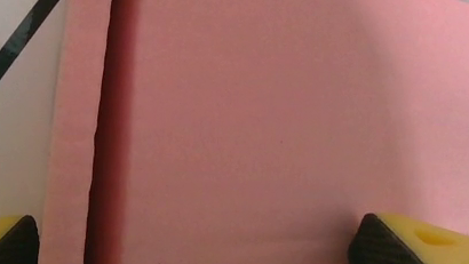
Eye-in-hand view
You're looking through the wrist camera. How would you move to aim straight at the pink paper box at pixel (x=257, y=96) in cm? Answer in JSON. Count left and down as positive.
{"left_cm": -1.4, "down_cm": -2.2}

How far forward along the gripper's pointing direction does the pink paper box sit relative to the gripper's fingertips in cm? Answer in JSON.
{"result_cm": 2.1}

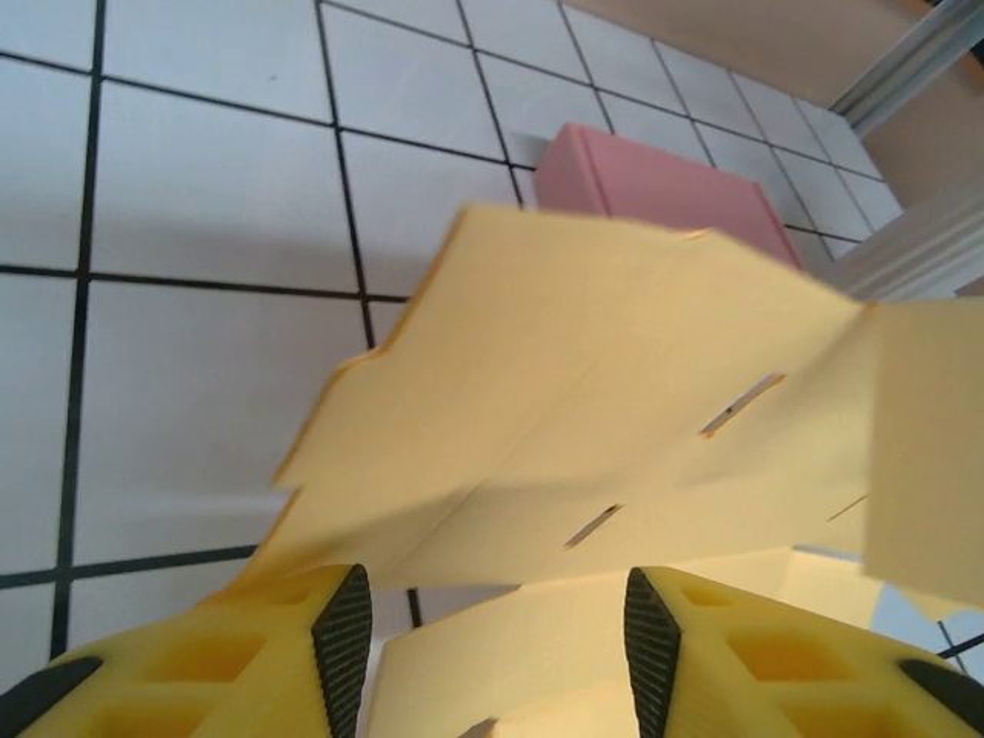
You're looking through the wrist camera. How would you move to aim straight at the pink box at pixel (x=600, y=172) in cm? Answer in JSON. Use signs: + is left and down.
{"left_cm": -5.4, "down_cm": -2.6}

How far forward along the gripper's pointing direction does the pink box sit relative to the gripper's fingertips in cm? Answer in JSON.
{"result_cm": 25.3}

